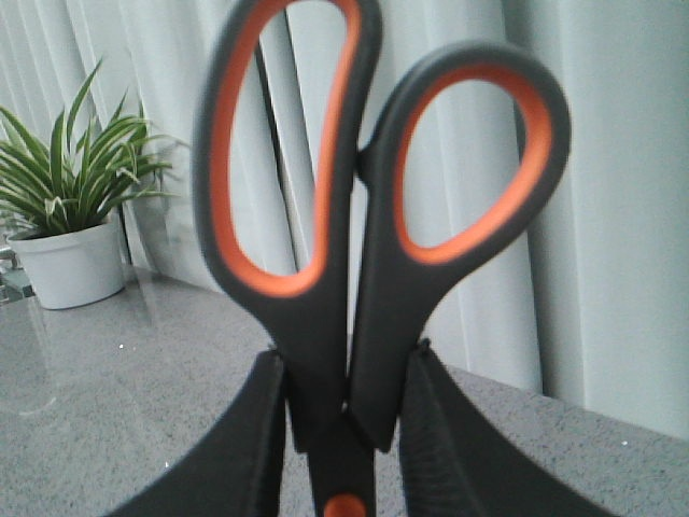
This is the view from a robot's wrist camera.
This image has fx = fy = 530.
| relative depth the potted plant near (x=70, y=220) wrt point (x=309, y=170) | 11.0 inches |
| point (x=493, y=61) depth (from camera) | 3.8 inches |
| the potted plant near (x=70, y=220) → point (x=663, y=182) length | 34.9 inches |
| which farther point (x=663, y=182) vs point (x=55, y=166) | point (x=55, y=166) |
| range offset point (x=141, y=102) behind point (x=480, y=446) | 32.2 inches |
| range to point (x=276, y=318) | 4.0 inches |
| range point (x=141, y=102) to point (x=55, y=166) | 7.0 inches |
